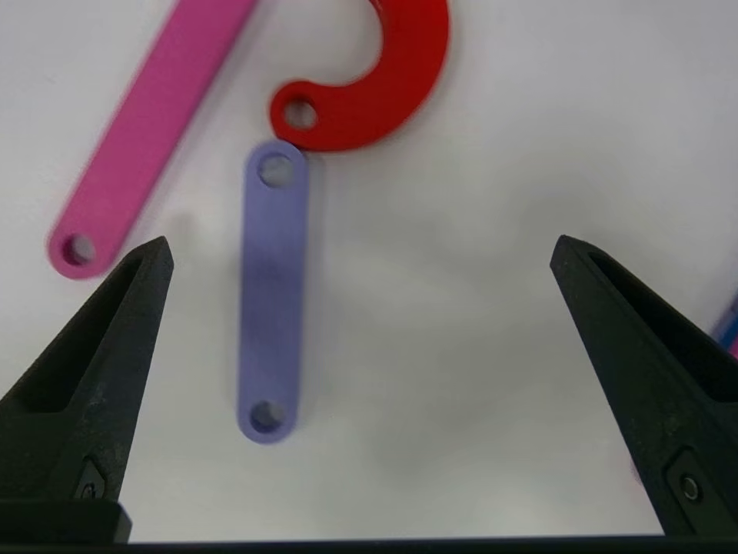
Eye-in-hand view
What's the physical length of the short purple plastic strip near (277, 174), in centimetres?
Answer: ~8.9 centimetres.
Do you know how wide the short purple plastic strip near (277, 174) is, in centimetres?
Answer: ~1.8 centimetres.
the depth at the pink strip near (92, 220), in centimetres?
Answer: ~14.0 centimetres.
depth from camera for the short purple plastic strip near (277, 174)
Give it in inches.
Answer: ~5.7 inches.
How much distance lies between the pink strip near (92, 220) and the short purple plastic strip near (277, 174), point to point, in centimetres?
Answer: ~5.4 centimetres.
